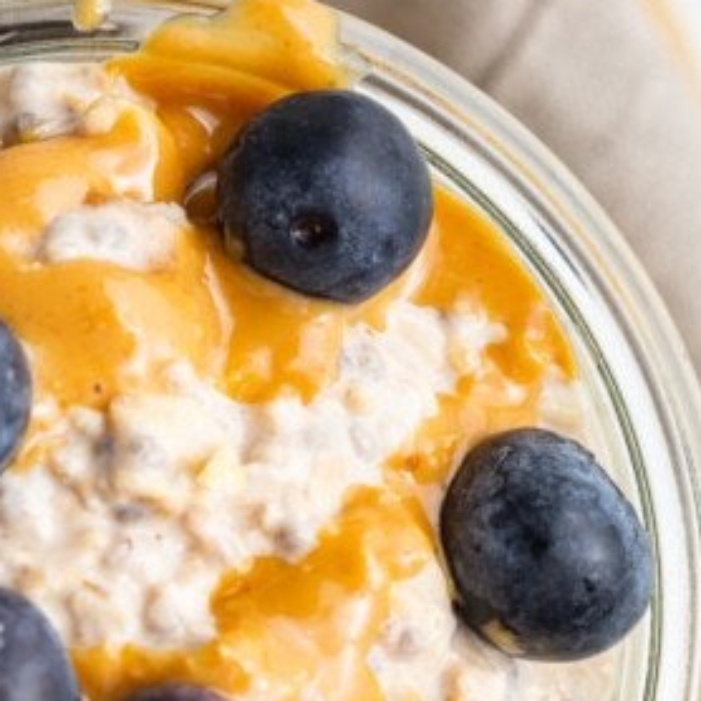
Measure the width of the blueberry at pixel [543, 548] from the image. -> I'd put it at 0.016 m.
